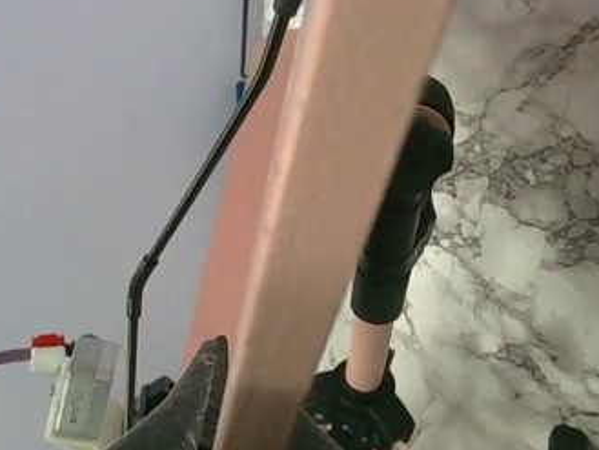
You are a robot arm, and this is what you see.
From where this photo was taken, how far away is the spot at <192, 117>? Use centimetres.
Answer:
The spot at <192, 117> sits about 80.4 cm away.
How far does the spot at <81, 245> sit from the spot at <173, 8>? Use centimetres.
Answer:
The distance is about 27.8 cm.
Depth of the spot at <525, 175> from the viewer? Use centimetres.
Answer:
Roughly 36.8 cm.
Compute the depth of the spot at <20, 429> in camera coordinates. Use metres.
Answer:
Somewhere near 0.808 m.
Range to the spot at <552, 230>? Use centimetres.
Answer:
Roughly 34.8 cm from the viewpoint.
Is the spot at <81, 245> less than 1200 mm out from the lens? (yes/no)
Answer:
Yes.
